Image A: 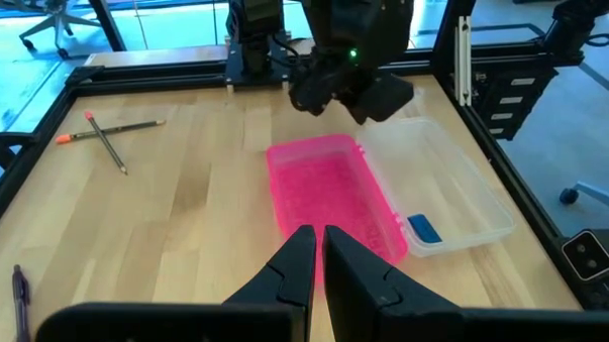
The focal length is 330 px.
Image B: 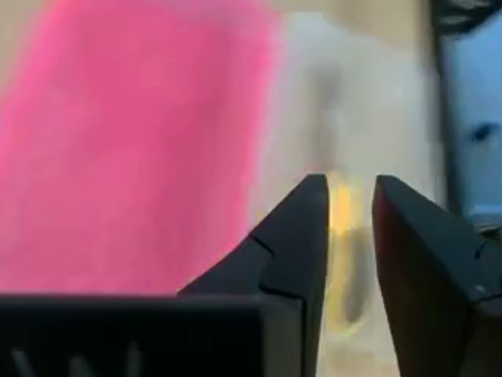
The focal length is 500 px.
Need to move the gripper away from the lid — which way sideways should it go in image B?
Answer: right
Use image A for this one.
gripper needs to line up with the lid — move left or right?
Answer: right
